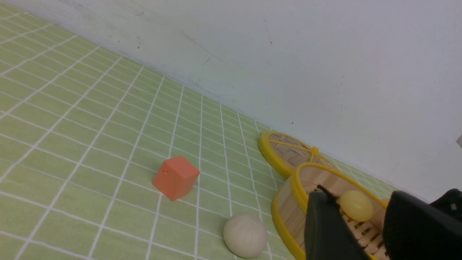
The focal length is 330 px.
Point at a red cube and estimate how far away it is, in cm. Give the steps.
Pixel: (176, 177)
Opposite edges: (162, 193), (189, 162)
Size in the image = sqrt((189 - 162)^2 + (193 - 162)^2) = 41 px
Real size ≈ 4.8 cm
Depth = focal length * real size / size in the image = 330 * 4.8 / 41 = 38.6 cm
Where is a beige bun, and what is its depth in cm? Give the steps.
Pixel: (245, 235)
Opposite edges: (223, 235), (267, 235)
Size in the image = 267 - 223 = 44 px
Real size ≈ 5.1 cm
Depth = focal length * real size / size in the image = 330 * 5.1 / 44 = 38.2 cm
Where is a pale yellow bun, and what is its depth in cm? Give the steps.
Pixel: (356, 206)
Opposite edges: (347, 215), (366, 196)
Size in the image = sqrt((366 - 347)^2 + (215 - 196)^2) = 27 px
Real size ≈ 4.3 cm
Depth = focal length * real size / size in the image = 330 * 4.3 / 27 = 52.6 cm
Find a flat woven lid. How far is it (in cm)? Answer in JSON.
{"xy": [289, 151], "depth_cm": 68.4}
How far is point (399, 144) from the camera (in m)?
0.926
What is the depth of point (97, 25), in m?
0.703
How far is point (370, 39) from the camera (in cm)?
76.7
